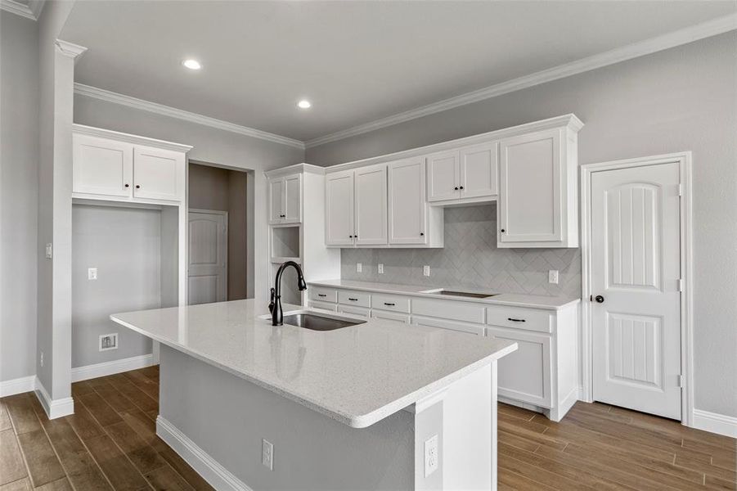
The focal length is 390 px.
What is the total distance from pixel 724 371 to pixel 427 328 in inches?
88.4

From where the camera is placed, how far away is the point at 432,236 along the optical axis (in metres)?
3.95

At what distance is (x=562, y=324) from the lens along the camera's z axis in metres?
2.98

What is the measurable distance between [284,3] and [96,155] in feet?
7.25

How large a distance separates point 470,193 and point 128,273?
143 inches

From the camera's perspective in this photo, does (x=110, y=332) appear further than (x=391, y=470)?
Yes

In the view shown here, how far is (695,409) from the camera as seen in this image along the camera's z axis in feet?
9.09

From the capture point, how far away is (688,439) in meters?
2.60

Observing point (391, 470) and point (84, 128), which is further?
point (84, 128)

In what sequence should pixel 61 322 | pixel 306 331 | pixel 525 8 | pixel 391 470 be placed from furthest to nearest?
pixel 61 322, pixel 525 8, pixel 306 331, pixel 391 470

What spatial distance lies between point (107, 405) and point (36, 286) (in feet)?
4.23

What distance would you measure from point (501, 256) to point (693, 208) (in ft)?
4.70

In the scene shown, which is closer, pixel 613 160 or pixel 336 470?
pixel 336 470

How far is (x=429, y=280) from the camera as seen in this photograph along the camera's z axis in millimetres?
4238

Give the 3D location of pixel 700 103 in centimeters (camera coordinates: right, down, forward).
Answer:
(235, -100, 278)

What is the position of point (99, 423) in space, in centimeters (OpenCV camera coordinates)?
(-197, 130, 288)

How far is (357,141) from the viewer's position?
5098 millimetres

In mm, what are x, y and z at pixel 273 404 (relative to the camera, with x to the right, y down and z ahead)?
(-428, 717, 1772)

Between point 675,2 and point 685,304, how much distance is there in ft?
6.58

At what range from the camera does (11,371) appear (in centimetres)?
340

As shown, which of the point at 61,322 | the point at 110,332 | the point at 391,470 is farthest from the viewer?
the point at 110,332

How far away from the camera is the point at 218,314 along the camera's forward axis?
2.45 meters

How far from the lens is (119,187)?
11.8 ft
